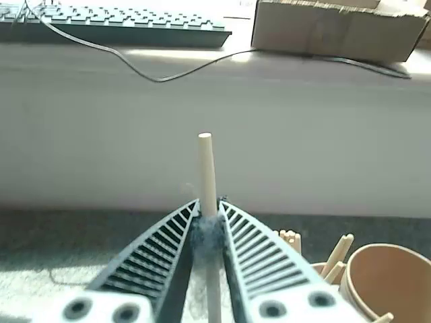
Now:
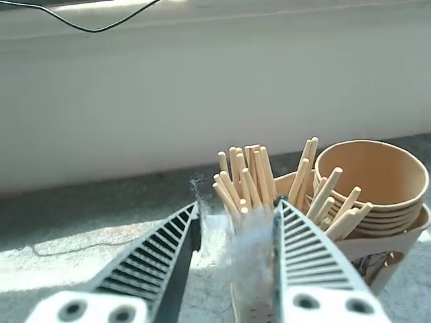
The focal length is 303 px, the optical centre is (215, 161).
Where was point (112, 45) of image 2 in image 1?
[167, 90]
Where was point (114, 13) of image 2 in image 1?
[178, 64]
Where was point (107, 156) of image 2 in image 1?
[137, 189]
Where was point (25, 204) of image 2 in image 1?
[49, 223]
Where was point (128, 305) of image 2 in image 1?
on the gripper
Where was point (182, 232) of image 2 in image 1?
on the gripper
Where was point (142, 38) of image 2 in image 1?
[197, 88]
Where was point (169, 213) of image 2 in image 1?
hidden
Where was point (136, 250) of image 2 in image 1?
on the gripper
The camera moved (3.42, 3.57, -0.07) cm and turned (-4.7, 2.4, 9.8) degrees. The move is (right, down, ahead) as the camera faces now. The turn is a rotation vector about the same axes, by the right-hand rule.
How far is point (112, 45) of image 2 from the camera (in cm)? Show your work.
In image 1: (167, 90)
Lens distortion: small
Without the rotation = (167, 90) rotated by (4.7, -2.4, -9.8) degrees = (139, 73)
Disparity in y = 73 − 45 = 28 px
Pixels from centre = 73 − 161 = -88 px
Depth = (focal length × move down − pixels from centre × move ahead) / disparity = (303 × 3.57 − (-88) × (-0.07)) / 28 = (1081.71 − 6.16) / 28 = 1075.55 / 28 = 38.4 cm
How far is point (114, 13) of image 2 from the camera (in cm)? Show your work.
In image 1: (178, 64)
Lens distortion: small
Without the rotation = (178, 64) rotated by (4.7, -2.4, -9.8) degrees = (145, 44)
Disparity in x = 145 − 114 = 31 px
Pixels from centre = 145 − 215 = -70 px
Depth = (focal length × move right − pixels from centre × move ahead) / disparity = (303 × 3.42 − (-70) × (-0.07)) / 31 = (1036.26 − 4.9) / 31 = 1031.36 / 31 = 33.3 cm
